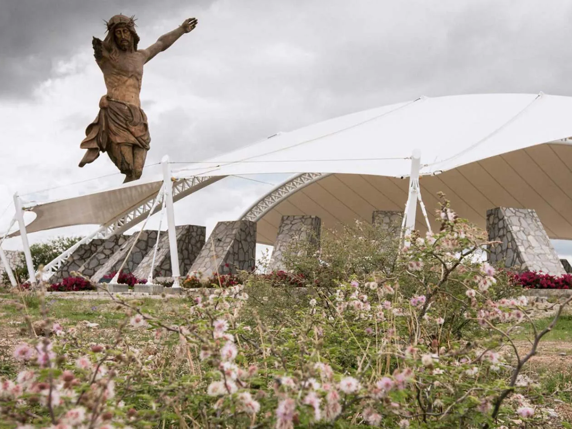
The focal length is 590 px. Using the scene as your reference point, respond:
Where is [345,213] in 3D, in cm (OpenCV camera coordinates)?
(216, -2, 2103)

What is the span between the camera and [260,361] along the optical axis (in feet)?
8.05

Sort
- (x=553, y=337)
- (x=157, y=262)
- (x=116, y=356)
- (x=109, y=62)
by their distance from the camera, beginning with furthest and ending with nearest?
(x=157, y=262), (x=109, y=62), (x=553, y=337), (x=116, y=356)

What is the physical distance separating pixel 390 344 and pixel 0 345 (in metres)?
3.75

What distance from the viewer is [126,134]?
11321 millimetres

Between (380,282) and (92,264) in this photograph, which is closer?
(380,282)

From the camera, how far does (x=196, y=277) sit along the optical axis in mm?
2463

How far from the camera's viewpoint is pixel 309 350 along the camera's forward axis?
2.24m

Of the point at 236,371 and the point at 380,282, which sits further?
the point at 380,282

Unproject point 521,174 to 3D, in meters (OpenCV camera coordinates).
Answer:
(6.91, -1.18, 16.92)

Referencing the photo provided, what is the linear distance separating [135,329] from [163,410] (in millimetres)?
3689

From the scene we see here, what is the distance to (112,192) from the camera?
15.8 meters

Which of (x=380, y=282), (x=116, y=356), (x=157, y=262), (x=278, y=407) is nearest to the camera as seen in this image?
(x=278, y=407)

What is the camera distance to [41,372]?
1424mm

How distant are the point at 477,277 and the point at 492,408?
693mm

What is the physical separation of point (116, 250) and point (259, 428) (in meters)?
18.6

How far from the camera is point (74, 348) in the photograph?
2.88 metres

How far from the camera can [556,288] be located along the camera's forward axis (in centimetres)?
1023

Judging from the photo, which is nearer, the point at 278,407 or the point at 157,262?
the point at 278,407

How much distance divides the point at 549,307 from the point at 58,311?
250 inches

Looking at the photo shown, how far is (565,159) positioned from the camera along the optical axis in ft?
51.6

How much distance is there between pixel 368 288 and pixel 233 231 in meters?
13.3

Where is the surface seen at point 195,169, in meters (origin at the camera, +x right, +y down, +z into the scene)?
(-2.14, -1.07, 13.96)
